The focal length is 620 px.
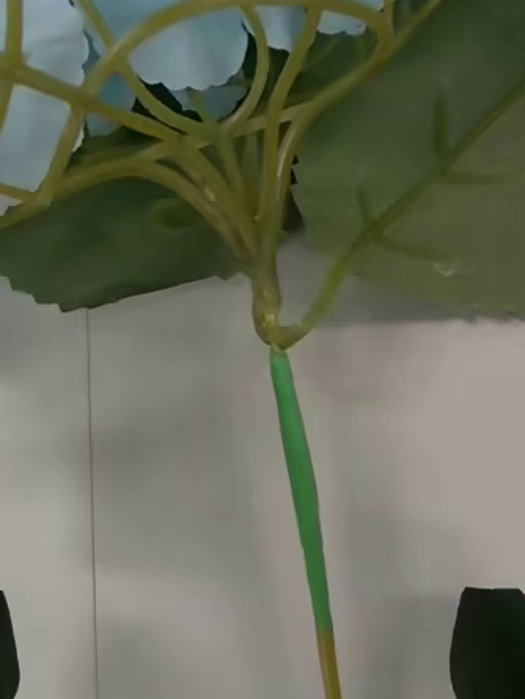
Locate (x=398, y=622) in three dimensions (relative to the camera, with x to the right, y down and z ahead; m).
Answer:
(0.023, 0.047, 0.112)

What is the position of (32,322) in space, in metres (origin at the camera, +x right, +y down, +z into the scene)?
(-0.050, -0.006, 0.131)

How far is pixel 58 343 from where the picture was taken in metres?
0.129

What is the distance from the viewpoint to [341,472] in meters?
0.116

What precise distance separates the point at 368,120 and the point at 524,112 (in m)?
0.028

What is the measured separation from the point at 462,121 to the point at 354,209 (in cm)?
2.6

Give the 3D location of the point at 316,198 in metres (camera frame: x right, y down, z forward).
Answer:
(0.010, -0.029, 0.119)

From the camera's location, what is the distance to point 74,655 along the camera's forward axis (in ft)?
0.402

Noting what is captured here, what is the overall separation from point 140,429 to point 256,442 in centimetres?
2.4

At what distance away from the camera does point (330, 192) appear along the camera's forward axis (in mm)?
118

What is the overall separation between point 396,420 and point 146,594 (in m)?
0.058

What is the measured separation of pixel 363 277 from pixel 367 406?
0.024 metres

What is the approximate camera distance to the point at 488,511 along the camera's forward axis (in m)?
0.111

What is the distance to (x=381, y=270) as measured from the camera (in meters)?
0.118

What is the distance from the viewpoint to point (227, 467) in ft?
0.395

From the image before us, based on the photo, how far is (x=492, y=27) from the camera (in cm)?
11.6

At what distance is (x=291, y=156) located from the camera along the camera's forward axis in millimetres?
118

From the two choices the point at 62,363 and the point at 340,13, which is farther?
the point at 62,363

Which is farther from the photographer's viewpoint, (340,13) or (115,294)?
(115,294)
